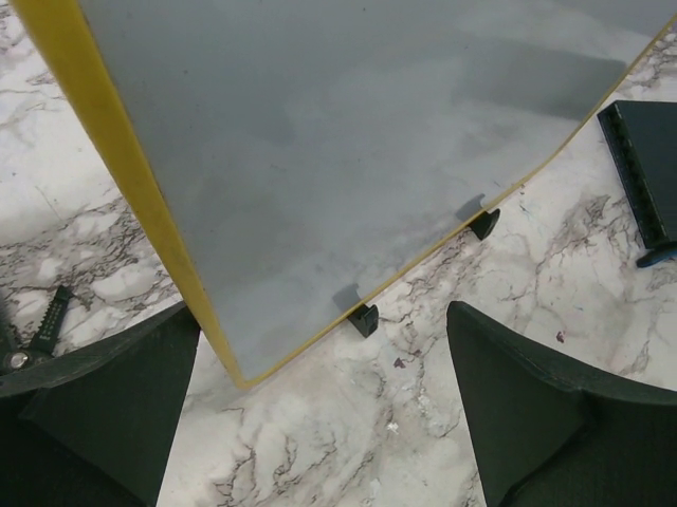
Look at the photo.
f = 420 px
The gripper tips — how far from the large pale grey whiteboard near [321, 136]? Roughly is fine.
0.07m

